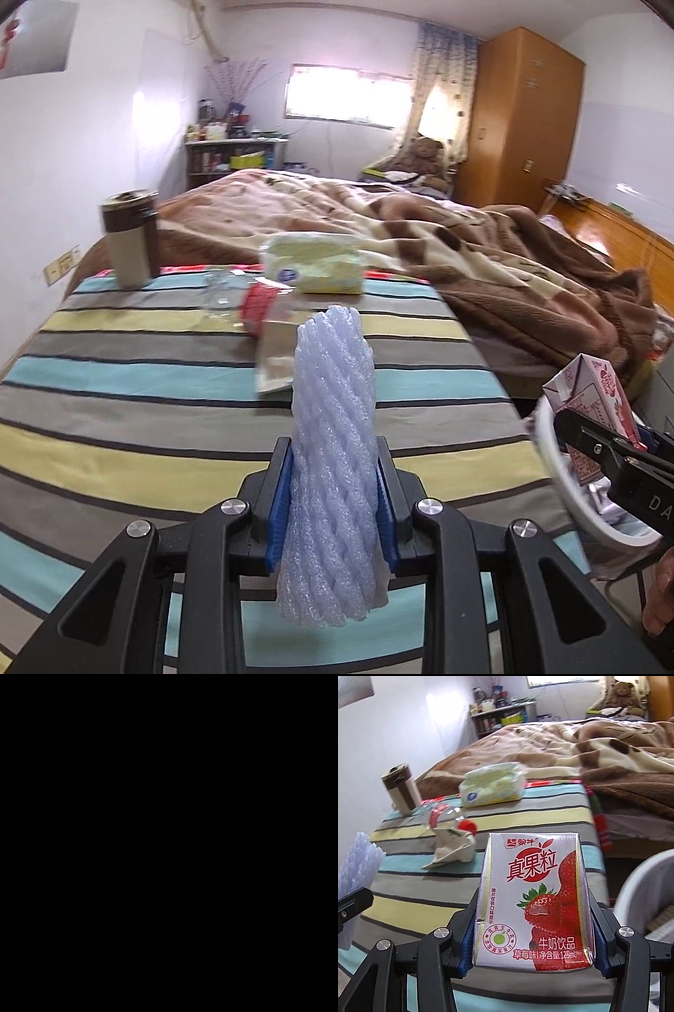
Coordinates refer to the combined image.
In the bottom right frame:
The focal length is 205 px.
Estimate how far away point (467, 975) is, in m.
0.166
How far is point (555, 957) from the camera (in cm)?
7.3
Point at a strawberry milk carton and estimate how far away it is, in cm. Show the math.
Location: (534, 904)
Opposite edges: (477, 902), (588, 902)
Span in the image = 588 - 477 = 111 px
Actual span ~ 5.0 cm
Distance from the camera = focal length * actual span / span in the image = 205 * 5.0 / 111 = 9.2 cm
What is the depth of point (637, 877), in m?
0.212
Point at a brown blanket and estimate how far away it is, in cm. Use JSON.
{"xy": [651, 770], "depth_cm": 55.2}
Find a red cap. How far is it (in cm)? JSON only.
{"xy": [467, 826], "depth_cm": 30.7}
